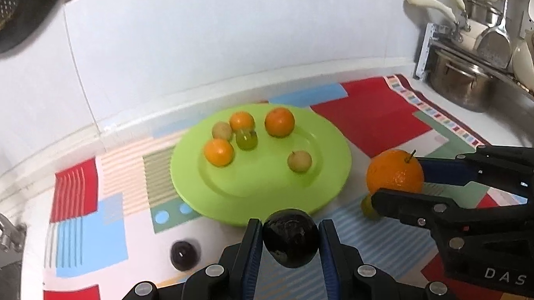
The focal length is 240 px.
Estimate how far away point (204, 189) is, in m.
0.242
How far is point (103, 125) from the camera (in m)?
0.272
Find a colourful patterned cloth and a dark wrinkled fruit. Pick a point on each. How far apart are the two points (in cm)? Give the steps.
Colourful patterned cloth: at (120, 214), depth ≈ 22.3 cm
Dark wrinkled fruit: at (289, 232), depth ≈ 10.7 cm
Gap in the image plane ≈ 19.8 cm
Depth gap = 22.3 - 10.7 = 11.6 cm
Total distance = √(gap in the image plane² + depth gap²) = √(19.8² + 11.6²) = 22.9 cm
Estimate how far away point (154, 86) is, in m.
0.288
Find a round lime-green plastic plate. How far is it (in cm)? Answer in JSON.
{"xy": [257, 184], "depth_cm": 26.3}
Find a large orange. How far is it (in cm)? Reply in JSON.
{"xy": [396, 170], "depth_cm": 14.3}
